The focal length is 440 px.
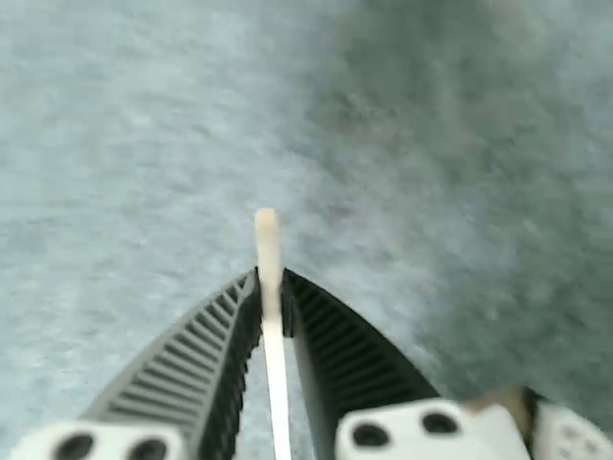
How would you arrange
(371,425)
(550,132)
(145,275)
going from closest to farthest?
(371,425) < (550,132) < (145,275)

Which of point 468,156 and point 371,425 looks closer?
point 371,425

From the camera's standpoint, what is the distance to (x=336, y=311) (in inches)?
4.47

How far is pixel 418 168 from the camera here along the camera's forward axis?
18.2 centimetres

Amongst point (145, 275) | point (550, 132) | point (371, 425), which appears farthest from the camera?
point (145, 275)

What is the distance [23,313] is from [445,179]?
0.227 m

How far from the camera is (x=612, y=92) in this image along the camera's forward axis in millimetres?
165

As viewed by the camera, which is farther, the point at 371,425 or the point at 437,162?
the point at 437,162

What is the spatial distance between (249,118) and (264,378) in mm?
124

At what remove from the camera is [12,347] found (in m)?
0.244

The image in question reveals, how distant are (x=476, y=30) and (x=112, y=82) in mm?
156

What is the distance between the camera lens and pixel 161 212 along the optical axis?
0.208 metres

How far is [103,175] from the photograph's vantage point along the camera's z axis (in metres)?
0.210

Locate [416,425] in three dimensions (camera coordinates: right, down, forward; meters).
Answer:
(0.018, 0.033, 0.073)

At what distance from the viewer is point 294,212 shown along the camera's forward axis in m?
0.196

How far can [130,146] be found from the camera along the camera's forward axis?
20.4 cm

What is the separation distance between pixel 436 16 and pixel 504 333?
0.435 ft

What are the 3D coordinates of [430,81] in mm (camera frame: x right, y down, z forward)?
(49, -59, 174)

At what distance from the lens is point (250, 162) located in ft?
0.640

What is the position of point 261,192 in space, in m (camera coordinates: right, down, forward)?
(-0.020, -0.017, 0.197)

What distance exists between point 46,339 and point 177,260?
9.4 centimetres

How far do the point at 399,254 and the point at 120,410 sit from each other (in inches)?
5.32
